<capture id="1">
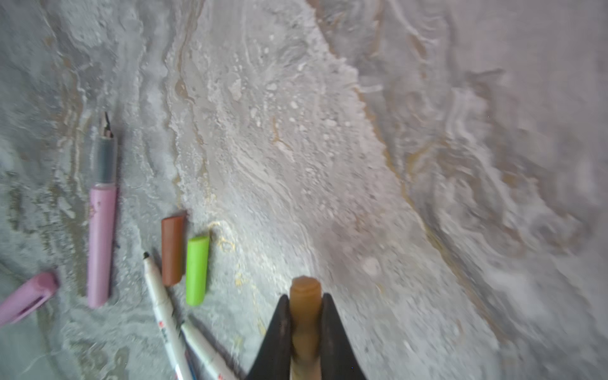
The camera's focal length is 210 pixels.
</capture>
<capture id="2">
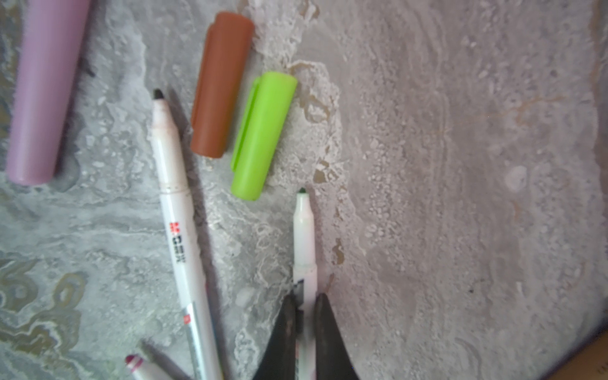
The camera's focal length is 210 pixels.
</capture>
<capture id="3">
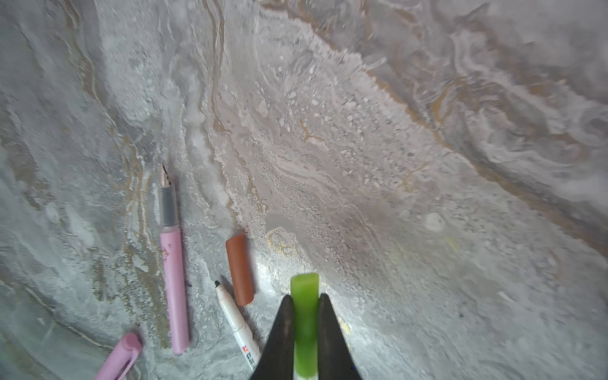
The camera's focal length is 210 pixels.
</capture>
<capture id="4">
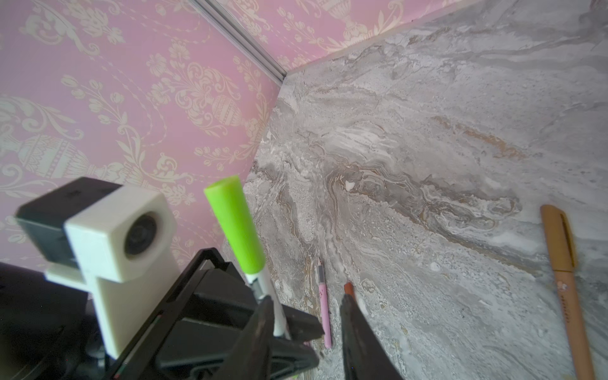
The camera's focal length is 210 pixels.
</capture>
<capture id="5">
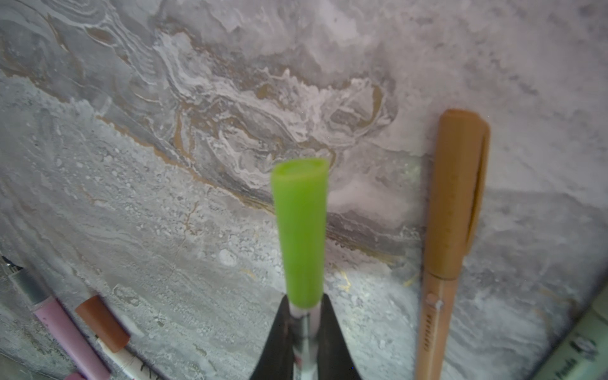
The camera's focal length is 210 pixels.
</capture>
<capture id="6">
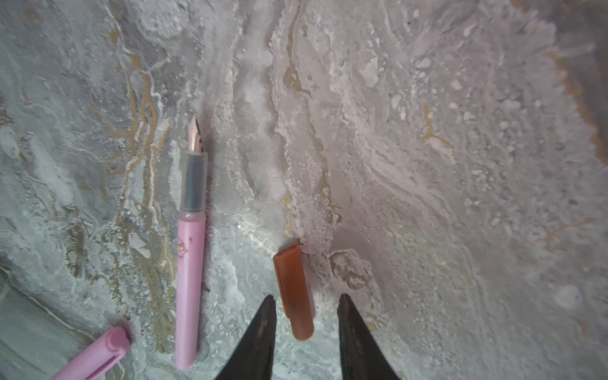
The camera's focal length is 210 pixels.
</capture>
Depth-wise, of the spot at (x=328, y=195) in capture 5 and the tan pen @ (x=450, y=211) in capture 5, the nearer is the tan pen @ (x=450, y=211) in capture 5.
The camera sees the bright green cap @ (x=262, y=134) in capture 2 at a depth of 72 millimetres.
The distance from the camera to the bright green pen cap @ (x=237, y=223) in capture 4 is 78 millimetres.
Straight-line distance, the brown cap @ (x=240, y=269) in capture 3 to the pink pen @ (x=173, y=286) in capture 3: 52 millimetres.
